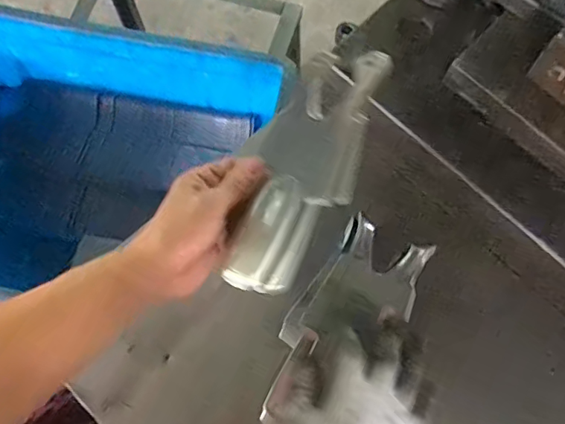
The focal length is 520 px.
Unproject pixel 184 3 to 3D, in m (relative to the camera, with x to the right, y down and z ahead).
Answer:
(-0.263, -0.562, 1.387)

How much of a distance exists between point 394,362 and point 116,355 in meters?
0.238

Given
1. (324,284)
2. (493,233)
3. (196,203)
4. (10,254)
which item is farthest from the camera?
(10,254)

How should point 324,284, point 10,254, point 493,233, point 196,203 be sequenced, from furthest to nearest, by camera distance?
point 10,254, point 493,233, point 324,284, point 196,203

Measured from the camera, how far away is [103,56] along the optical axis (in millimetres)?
583

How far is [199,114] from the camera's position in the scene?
64.6cm

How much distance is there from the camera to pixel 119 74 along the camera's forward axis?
2.037ft

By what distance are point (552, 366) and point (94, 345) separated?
0.365 meters

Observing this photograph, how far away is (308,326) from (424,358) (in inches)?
4.80

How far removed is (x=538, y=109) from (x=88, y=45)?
46.1cm

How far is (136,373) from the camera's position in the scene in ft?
1.462

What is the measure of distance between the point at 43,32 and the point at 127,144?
15.3 cm

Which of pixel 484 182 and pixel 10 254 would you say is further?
pixel 10 254

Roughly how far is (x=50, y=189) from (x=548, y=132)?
0.539m

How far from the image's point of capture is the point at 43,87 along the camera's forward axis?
2.205ft

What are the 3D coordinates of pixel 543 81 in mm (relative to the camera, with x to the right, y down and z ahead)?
(202, -101, 399)

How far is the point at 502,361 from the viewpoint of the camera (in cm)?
44.0

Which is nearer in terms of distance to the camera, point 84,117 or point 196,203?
point 196,203

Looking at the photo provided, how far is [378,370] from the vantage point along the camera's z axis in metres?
0.362

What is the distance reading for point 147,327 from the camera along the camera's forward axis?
1.487 feet

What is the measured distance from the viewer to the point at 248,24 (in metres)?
1.407

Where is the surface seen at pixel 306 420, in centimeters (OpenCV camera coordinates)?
(1.5, 13.5, 33.4)

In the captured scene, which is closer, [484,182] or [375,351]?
[375,351]
